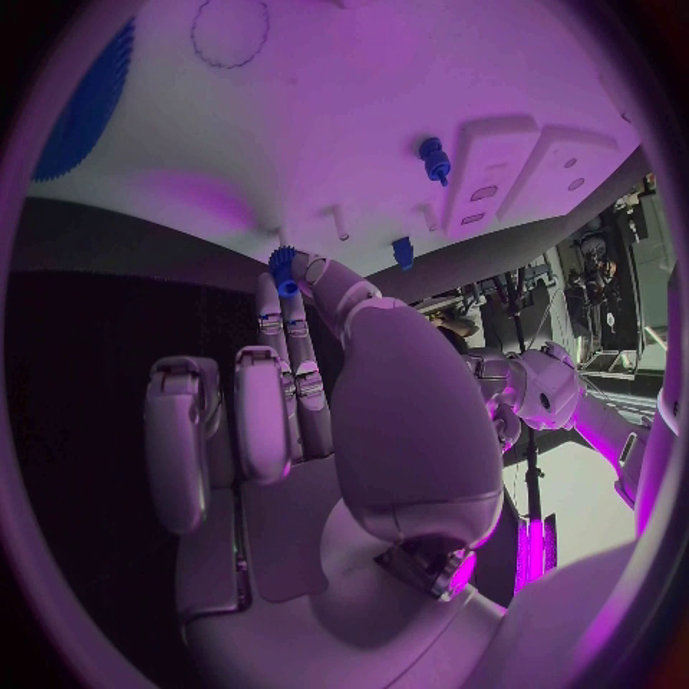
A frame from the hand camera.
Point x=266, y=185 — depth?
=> 8.3 centimeters
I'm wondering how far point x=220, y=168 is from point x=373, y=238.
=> 13.7 centimeters
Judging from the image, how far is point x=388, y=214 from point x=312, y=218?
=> 6.0 centimeters
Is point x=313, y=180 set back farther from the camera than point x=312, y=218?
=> No
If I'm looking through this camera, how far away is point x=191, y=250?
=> 10.9 centimeters
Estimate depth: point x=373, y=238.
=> 16.9 centimeters
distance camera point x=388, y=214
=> 13.6 centimeters
